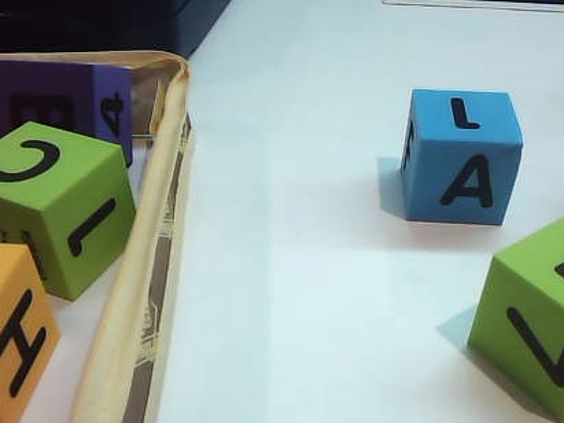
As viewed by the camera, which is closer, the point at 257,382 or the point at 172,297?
the point at 257,382

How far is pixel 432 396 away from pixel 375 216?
0.115 m

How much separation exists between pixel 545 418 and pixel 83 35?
33.8 cm

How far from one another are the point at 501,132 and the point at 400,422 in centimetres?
15.0

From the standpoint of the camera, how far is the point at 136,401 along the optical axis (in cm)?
21.8

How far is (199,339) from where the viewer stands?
26.0 cm

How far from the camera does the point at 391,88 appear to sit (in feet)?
1.450

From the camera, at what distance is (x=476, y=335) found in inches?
9.80

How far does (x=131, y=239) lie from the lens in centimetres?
23.8

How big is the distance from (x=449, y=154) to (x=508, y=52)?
23.9cm

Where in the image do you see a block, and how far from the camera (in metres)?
(461,159), 0.298 metres

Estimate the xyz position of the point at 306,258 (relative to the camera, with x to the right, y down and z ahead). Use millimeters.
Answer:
(12, 23, 300)

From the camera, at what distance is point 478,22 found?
1.773 ft

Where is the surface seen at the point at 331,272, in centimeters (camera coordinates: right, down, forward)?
(2.3, 2.9, 29.2)

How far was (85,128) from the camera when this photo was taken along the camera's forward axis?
31.1 cm

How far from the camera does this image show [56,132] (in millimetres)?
288

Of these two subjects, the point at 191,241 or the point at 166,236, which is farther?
the point at 191,241
